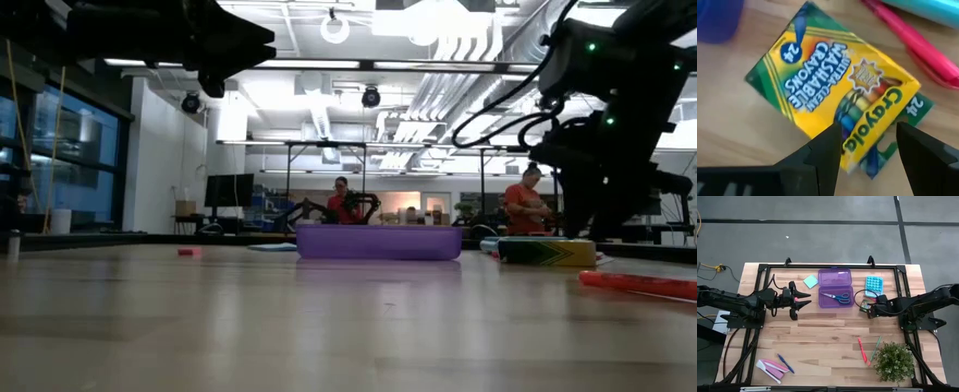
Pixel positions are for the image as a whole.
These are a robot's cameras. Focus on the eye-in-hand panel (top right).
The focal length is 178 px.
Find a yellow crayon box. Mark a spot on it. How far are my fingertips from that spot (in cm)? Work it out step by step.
Where the fingertips would meet: at (872, 128), depth: about 10.9 cm
Yellow crayon box: at (835, 95), depth: about 11.0 cm
Ahead = object depth - fingertip depth = 11.0 - 10.9 = 0.1 cm
Right of the fingertips: about -2.3 cm
Down from the fingertips: about -2.0 cm
Total distance = sqrt(ahead^2 + right^2 + down^2) = sqrt(0.1^2 + (-2.3)^2 + (-2.0)^2) = 3.0 cm
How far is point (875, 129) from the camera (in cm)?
10.7
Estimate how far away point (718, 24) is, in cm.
15.0
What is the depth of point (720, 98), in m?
0.166
